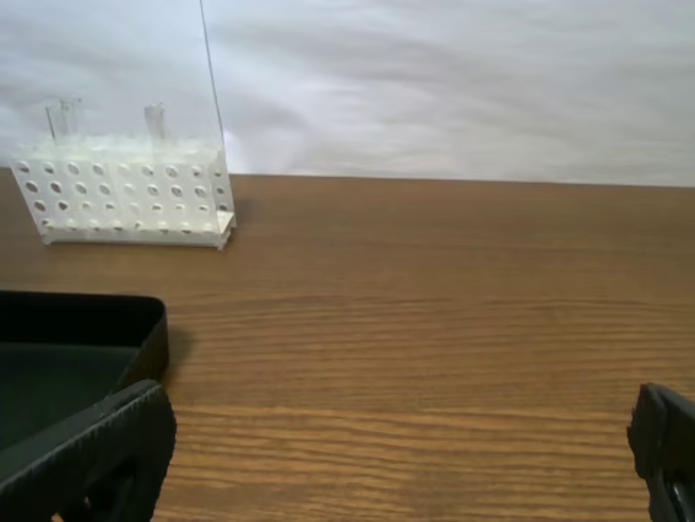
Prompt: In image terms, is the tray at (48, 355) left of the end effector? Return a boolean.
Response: true

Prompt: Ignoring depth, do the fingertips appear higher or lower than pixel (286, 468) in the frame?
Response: higher

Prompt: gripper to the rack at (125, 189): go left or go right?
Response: left

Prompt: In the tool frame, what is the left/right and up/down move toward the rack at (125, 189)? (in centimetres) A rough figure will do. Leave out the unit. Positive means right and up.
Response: [-27, -7]

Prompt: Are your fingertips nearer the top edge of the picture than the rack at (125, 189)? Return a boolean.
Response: false

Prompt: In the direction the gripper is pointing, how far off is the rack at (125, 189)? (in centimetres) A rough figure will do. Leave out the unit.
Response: 35

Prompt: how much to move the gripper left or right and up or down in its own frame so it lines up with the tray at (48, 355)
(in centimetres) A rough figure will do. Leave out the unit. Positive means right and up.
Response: [-25, -14]

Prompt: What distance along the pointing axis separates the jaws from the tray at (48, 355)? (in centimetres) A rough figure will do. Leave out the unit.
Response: 19

